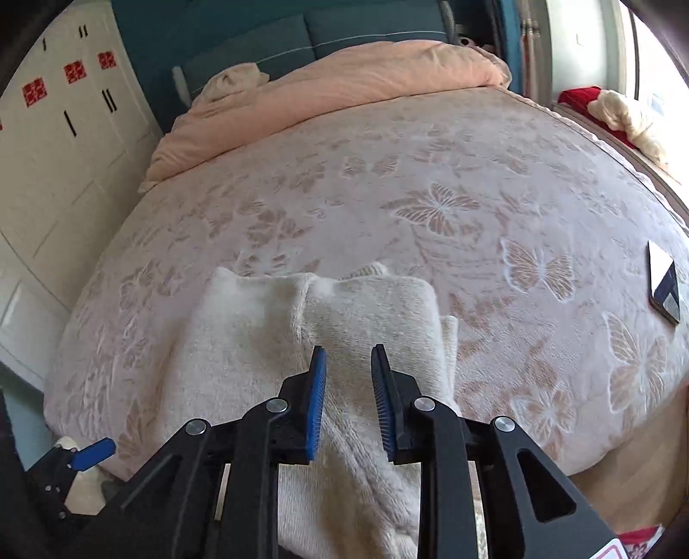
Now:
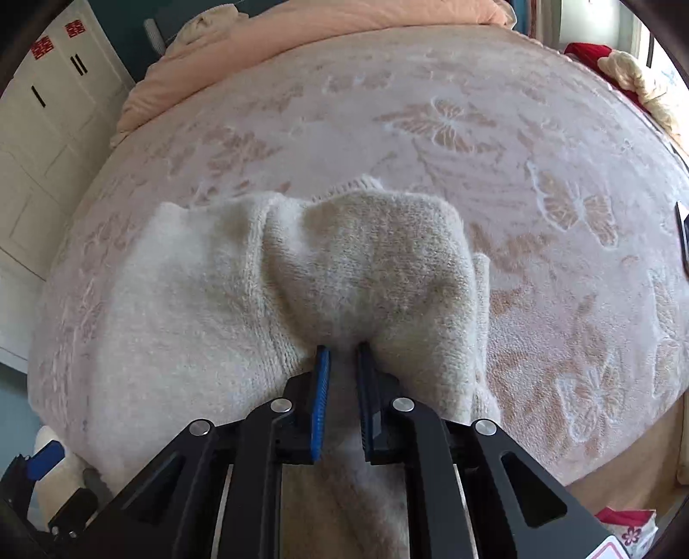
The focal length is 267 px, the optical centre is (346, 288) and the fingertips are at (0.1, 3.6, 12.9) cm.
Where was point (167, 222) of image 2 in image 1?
[224, 286]
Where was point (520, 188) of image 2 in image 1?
[491, 262]
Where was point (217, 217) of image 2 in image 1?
[268, 289]
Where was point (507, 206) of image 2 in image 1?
[479, 277]
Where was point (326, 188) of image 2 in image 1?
[347, 271]
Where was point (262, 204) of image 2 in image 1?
[303, 282]
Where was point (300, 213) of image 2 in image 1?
[330, 290]
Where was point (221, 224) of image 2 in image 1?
[271, 294]
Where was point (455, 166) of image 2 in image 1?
[442, 248]
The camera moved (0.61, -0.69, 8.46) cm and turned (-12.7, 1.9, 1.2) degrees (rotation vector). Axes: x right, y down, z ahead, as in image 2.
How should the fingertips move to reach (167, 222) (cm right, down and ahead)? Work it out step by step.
In image 1: (224, 286)
Lens distortion: too large to triangulate
Estimated depth ≈ 16.7 cm
Right of the camera ≈ -13.8 cm
Down from the camera ≈ -5.1 cm
From the fingertips = (right, down, depth) - fingertips = (-13.8, -5.1, 16.7) - (0.1, 3.6, 12.9) = (-13.9, -8.7, 3.8) cm
Would closing now pinch that exact spot? no
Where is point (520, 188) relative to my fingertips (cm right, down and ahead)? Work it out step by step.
In image 1: (491, 262)
Lens distortion: too large to triangulate
Estimated depth ≈ 19.0 cm
Right of the camera ≈ 15.6 cm
Down from the camera ≈ -9.0 cm
From the fingertips = (right, down, depth) - fingertips = (15.6, -9.0, 19.0) - (0.1, 3.6, 12.9) = (15.5, -12.6, 6.1) cm
Would closing now pinch that exact spot? no
